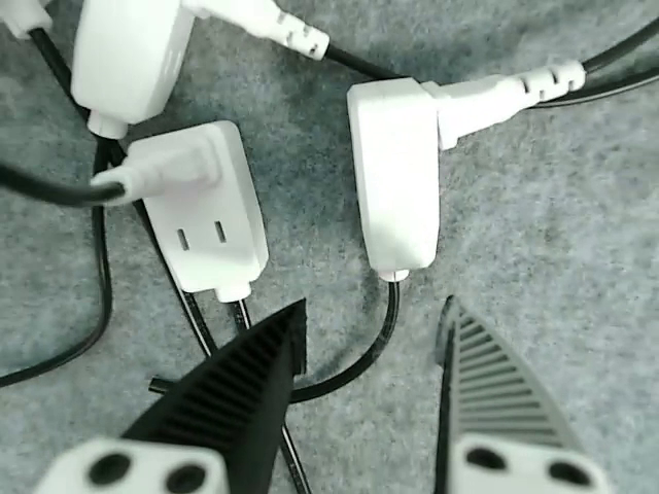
Which side of the photo is the plug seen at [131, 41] not on, left or right?
right
A gripper sweeps horizontally across the image from the right edge to the left edge. Which does it pass first, the white plastic socket block seen at [392, 112] or the plug?
the white plastic socket block
